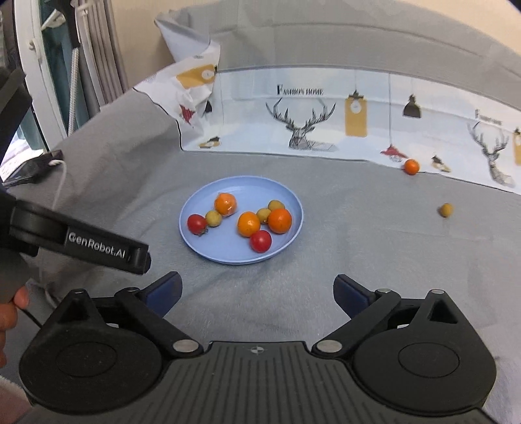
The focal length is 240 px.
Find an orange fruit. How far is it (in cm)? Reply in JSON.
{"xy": [279, 219], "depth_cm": 36.1}
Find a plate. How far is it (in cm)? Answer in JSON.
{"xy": [221, 245], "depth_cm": 36.3}
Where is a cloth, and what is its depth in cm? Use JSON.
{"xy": [373, 225], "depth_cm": 37.4}
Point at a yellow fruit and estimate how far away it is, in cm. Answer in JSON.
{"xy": [214, 218], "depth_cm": 38.0}
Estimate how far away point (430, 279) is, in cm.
28.4
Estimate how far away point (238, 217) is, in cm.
40.2
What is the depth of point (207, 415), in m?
0.035
